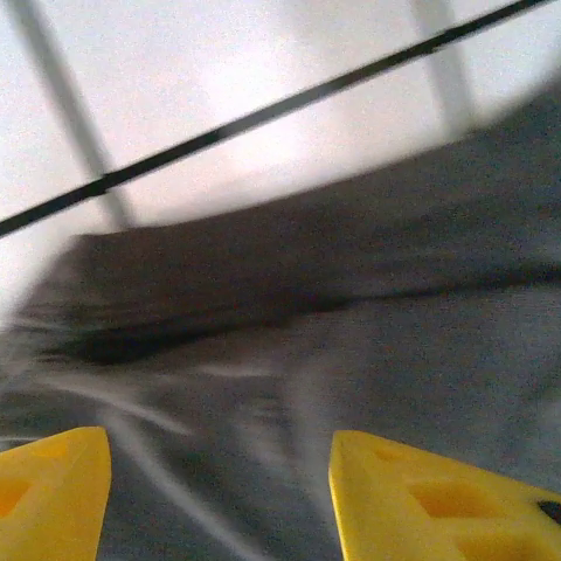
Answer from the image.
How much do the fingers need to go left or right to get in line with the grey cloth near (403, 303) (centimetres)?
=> Approximately 5.6 centimetres to the right.
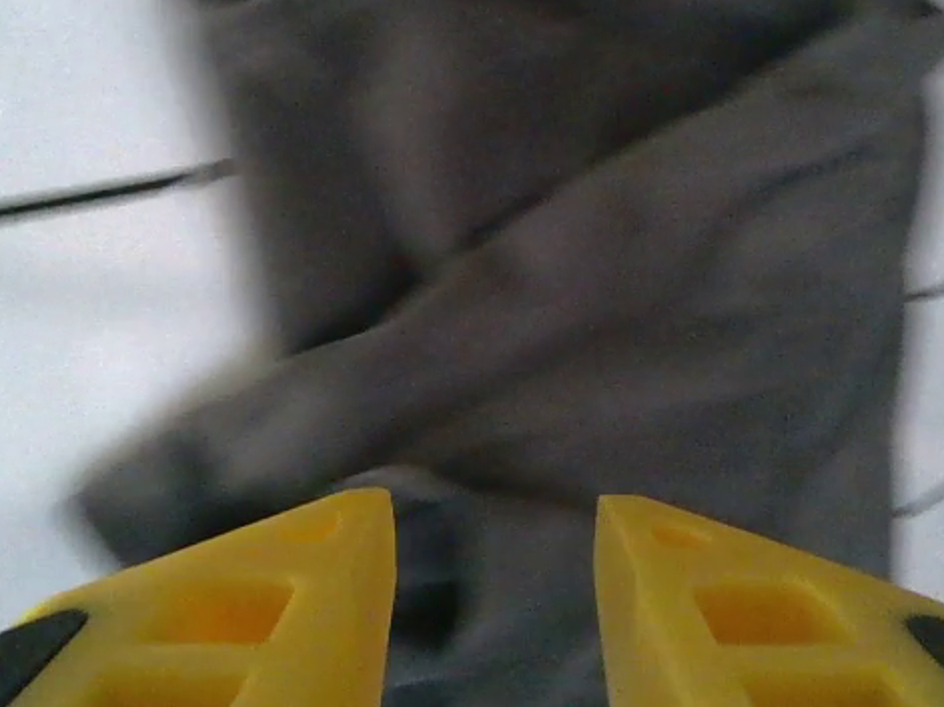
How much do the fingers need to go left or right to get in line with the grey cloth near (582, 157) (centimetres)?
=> Approximately 2.4 centimetres to the right.
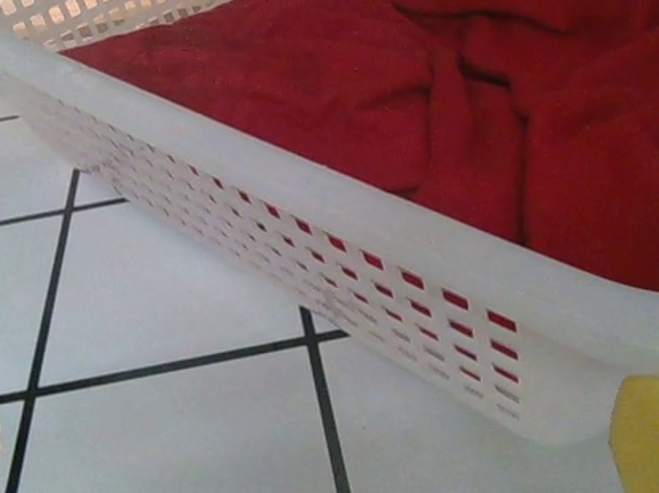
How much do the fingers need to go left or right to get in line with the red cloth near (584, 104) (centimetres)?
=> Approximately 10.2 centimetres to the right.
